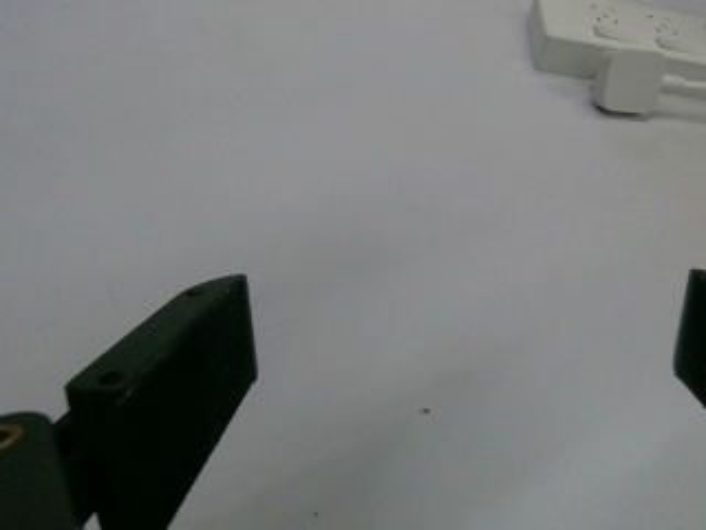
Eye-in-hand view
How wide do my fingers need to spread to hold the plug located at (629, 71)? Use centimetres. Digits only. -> 3.9
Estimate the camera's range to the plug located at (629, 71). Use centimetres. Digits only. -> 28.9
